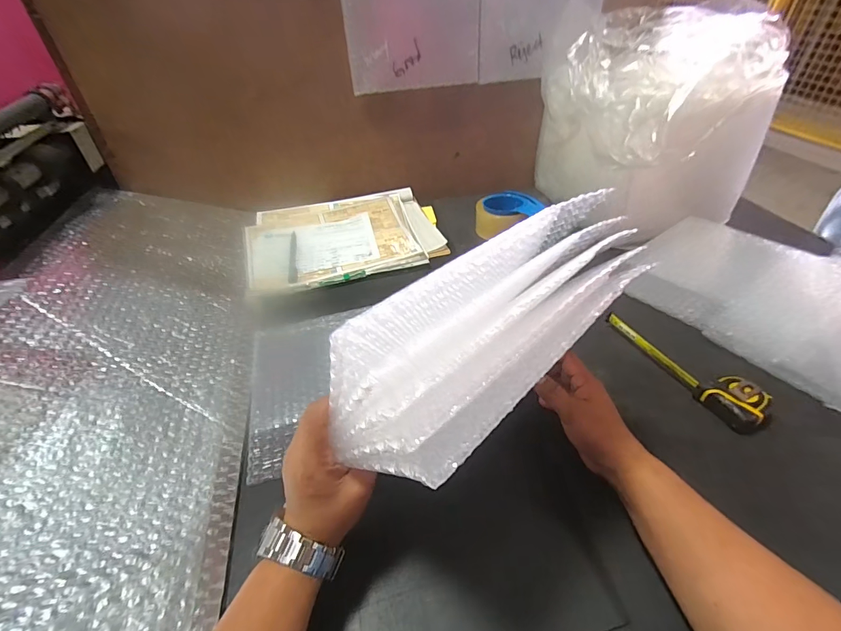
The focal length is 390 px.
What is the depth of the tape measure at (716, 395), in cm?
48.3
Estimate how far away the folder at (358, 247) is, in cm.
74.4
